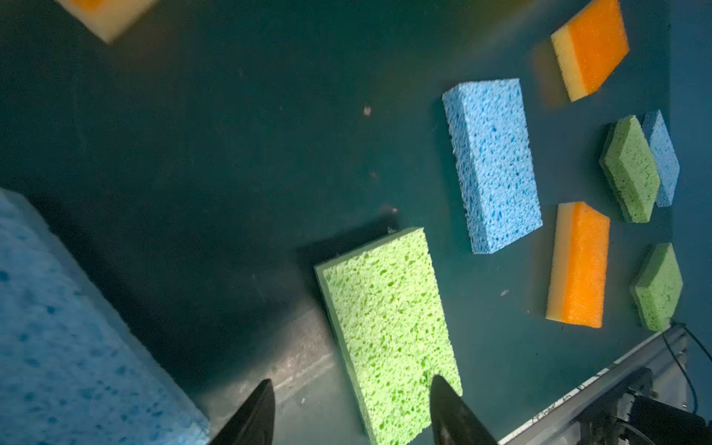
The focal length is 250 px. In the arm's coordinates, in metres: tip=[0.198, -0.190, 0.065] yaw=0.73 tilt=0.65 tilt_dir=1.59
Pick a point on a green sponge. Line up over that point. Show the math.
Green sponge: pixel (388, 327)
Going straight down, the gripper lands at: (304, 337)
Offset right in the picture ~ 0.044 m
Offset up in the picture ~ 0.005 m
Picture right, in the arm's axes = (cos(yaw), sin(yaw)) = (cos(0.73), sin(0.73)) = (0.745, 0.667)
Picture up, in the arm's axes = (-sin(yaw), cos(yaw)) = (-0.667, 0.745)
Move = offset right * picture right + offset up * picture up = 0.044 * (0.745, 0.667) + 0.005 * (-0.667, 0.745) = (0.029, 0.033) m
New position = tip + move = (0.198, -0.190) + (0.029, 0.033) = (0.227, -0.157) m
Distance to move = sqrt(0.029**2 + 0.033**2) = 0.044 m
Lined up to begin with (within 0.02 m)? 0.044 >= 0.02, so no
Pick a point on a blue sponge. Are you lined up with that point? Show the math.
Blue sponge: pixel (58, 327)
Going straight down, the gripper lands at: (304, 337)
Offset right in the picture ~ -0.095 m
Offset up in the picture ~ 0.022 m
Picture right, in the arm's axes = (cos(yaw), sin(yaw)) = (cos(0.73), sin(0.73)) = (0.745, 0.667)
Picture up, in the arm's axes = (-sin(yaw), cos(yaw)) = (-0.667, 0.745)
Move = offset right * picture right + offset up * picture up = -0.095 * (0.745, 0.667) + 0.022 * (-0.667, 0.745) = (-0.085, -0.047) m
New position = tip + move = (0.198, -0.190) + (-0.085, -0.047) = (0.113, -0.237) m
Distance to move = sqrt((-0.085)**2 + (-0.047)**2) = 0.097 m
Lined up (within 0.02 m)? 0.097 >= 0.02, so no
